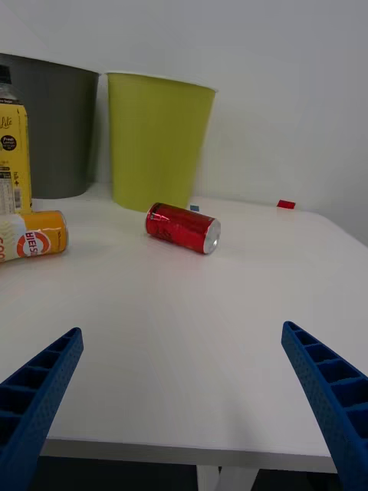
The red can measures 5 cm across.
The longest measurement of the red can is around 11 cm.
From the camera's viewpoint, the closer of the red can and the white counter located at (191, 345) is the white counter.
